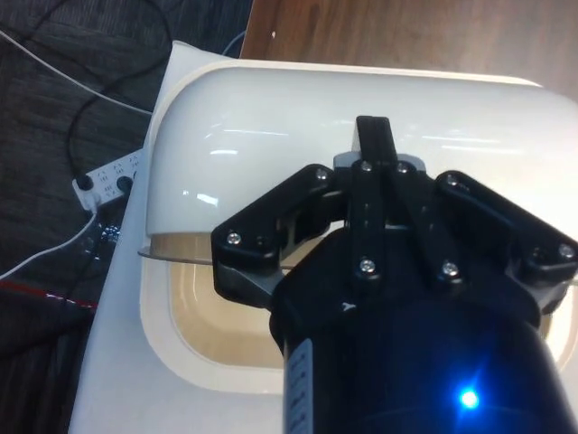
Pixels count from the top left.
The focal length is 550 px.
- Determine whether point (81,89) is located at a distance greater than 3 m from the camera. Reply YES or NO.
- NO
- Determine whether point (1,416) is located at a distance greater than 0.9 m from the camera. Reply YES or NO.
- YES
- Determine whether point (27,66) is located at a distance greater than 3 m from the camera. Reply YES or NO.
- NO
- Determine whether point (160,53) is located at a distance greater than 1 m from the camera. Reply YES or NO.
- YES
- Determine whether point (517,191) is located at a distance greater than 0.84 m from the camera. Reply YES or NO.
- NO
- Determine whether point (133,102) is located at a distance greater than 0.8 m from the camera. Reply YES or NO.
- YES
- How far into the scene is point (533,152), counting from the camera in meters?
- 0.35 m
